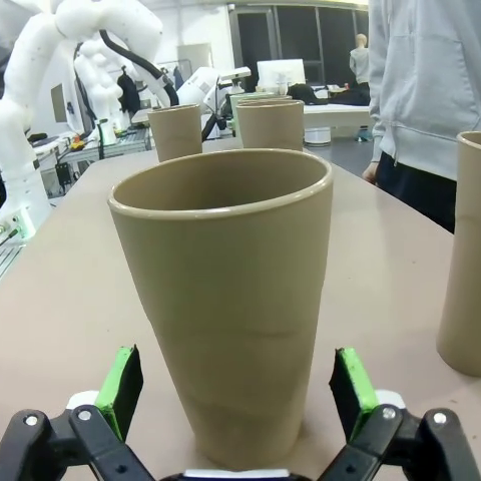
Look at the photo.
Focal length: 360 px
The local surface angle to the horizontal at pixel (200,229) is 87 deg.
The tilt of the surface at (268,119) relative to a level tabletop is 84 deg.
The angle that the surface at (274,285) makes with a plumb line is 5 deg.
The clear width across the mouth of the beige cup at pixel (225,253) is 0.083 metres.
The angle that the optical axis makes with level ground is 25 deg.
